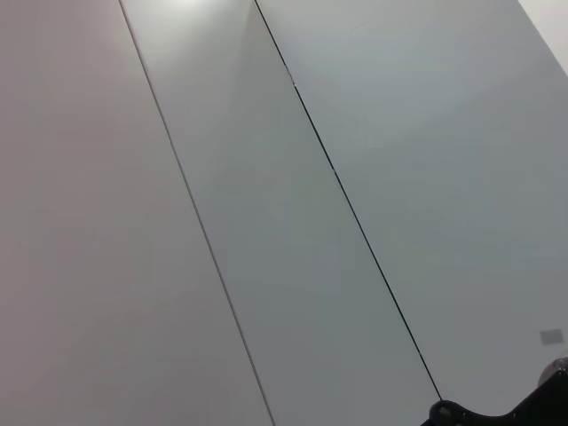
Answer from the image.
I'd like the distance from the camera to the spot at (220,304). From the viewpoint of this photo, the spot at (220,304) is 633 mm away.
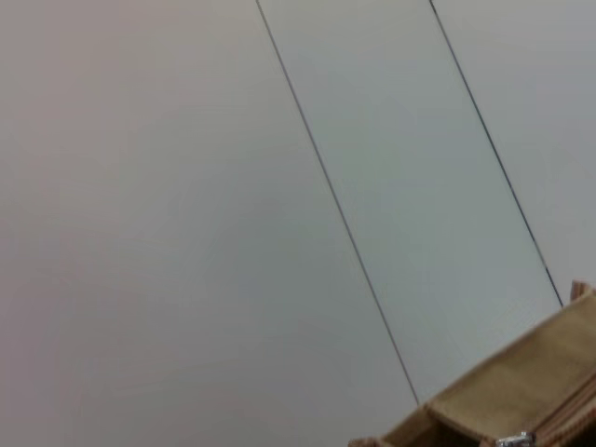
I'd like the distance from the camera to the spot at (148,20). From the viewpoint of this photo, the spot at (148,20) is 547 mm away.
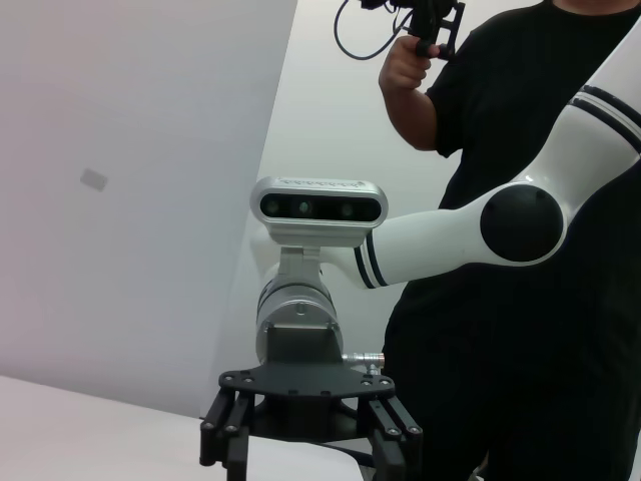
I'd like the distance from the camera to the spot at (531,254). From the viewpoint of this photo, the spot at (531,254) is 549 mm away.
